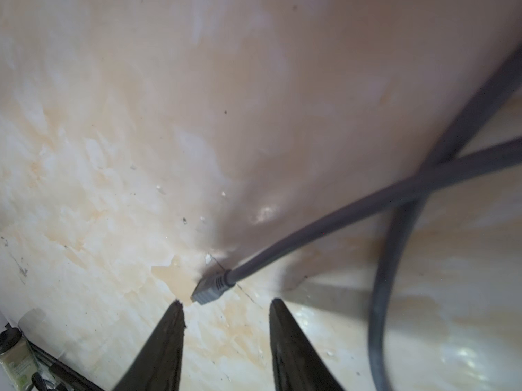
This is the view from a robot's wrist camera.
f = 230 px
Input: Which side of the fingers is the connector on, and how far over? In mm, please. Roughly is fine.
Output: Left by 7 mm
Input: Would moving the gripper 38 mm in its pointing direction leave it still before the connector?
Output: No
